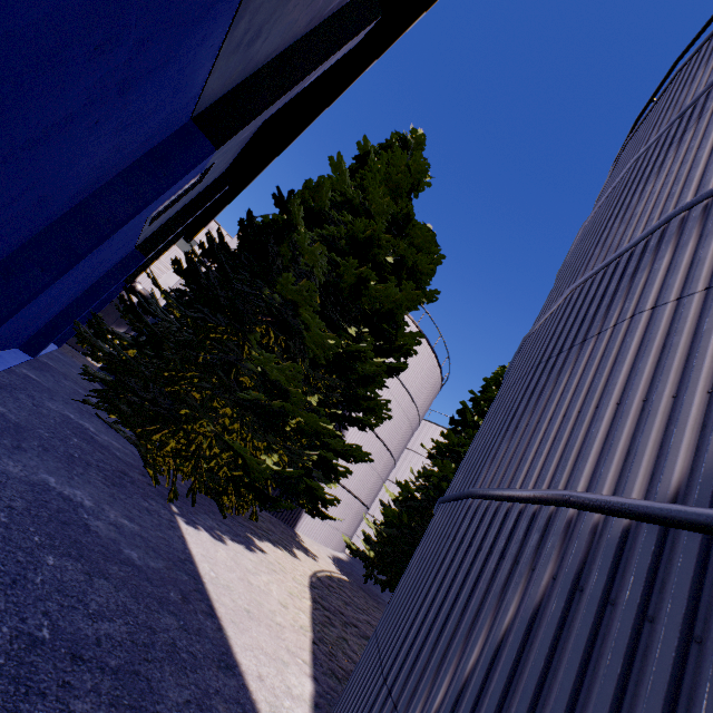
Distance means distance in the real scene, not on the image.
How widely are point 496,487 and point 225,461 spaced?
623 centimetres

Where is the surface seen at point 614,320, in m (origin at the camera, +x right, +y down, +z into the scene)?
(2.39, -0.34, 3.31)

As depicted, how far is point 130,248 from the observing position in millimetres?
12820

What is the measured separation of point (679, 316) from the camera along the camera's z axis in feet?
8.55

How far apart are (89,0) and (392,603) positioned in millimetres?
5909

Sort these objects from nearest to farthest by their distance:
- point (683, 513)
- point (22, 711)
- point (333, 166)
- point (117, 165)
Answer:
point (683, 513) → point (22, 711) → point (117, 165) → point (333, 166)

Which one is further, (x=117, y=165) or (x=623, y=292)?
(x=117, y=165)

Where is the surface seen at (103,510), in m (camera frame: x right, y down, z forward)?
(-3.62, 2.20, 5.09)

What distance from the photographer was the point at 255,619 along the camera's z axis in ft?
16.8

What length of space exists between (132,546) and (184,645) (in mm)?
1733

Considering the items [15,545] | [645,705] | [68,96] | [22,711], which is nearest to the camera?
[645,705]

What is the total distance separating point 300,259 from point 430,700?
26.4 feet

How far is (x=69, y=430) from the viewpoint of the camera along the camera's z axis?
7.50 m

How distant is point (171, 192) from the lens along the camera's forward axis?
18.2 feet

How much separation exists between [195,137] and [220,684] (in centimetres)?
681

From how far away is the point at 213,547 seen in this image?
6762mm

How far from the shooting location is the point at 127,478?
714 centimetres

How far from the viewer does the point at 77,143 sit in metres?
3.28

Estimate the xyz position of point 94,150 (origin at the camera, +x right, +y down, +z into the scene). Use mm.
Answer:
(-2712, -2125, 3686)

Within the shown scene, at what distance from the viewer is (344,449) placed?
11.2 meters

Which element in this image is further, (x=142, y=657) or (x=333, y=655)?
(x=333, y=655)

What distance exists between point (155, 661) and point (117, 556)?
1606mm

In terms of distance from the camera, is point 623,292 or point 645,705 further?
point 623,292
